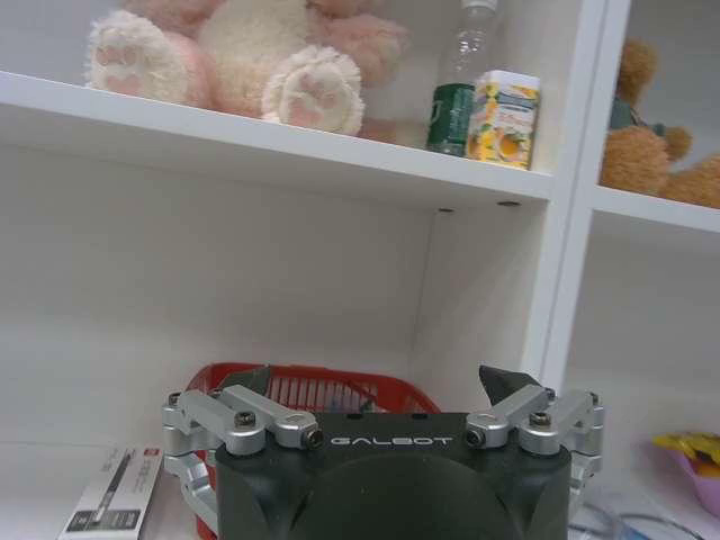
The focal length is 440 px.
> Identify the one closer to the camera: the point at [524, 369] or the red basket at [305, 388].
the point at [524, 369]
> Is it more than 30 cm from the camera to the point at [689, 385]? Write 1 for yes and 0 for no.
1
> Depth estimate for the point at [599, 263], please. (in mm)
601 mm from the camera.
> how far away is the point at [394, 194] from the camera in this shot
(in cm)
Approximately 42.0 cm.
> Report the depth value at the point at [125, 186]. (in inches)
Its depth is about 19.0 in.
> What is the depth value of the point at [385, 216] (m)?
The point at [385, 216] sits about 0.539 m away.
